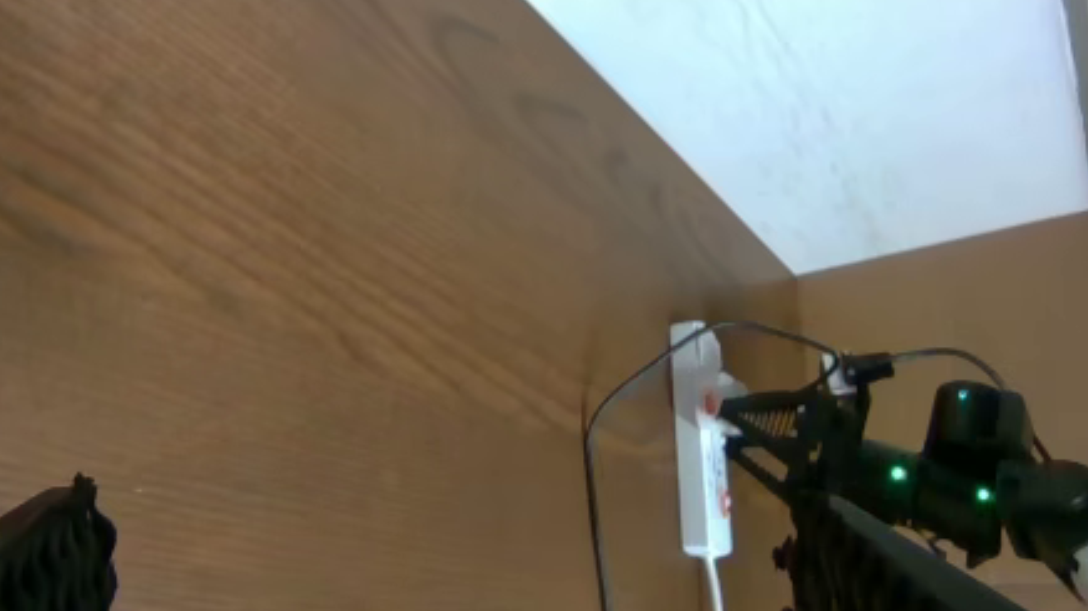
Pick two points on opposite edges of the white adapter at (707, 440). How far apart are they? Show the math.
Real span ≈ 20.0 cm
Endpoints: (707, 334), (707, 557)
Span in pixels = 557 - 334 = 223 px
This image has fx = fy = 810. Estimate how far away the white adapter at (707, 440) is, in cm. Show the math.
Distance from the camera = focal length × real span / span in pixels = 810 × 20.0 / 223 = 72.6 cm
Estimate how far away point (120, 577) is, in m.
0.305
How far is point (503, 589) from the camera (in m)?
0.487
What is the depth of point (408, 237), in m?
0.490
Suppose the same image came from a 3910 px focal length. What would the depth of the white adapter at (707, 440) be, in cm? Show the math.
Distance from the camera = focal length × real span / span in pixels = 3910 × 20.0 / 223 = 350.7 cm
